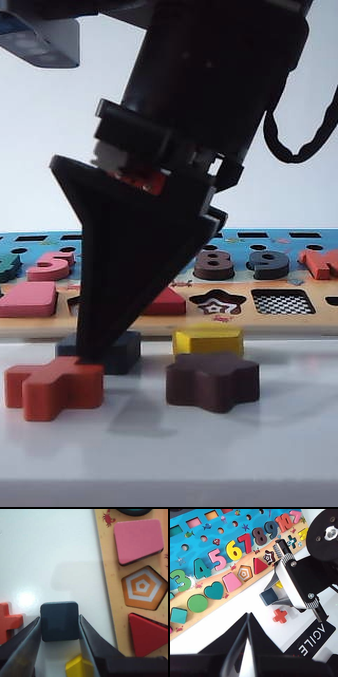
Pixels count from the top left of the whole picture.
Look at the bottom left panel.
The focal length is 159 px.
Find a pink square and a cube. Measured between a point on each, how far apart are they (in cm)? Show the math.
Pink square: pixel (137, 541), depth ≈ 12.4 cm
Cube: pixel (59, 621), depth ≈ 13.4 cm
Difference in the image plane ≈ 8.8 cm
Depth difference = 13.4 - 12.4 = 1.0 cm
Total distance = √(difference in the image plane² + depth difference²) = √(8.8² + 1.0²) = 8.9 cm
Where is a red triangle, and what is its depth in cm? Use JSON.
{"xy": [147, 635], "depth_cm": 12.7}
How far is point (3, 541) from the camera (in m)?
0.146
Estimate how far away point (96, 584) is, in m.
0.143
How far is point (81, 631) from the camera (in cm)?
11.1
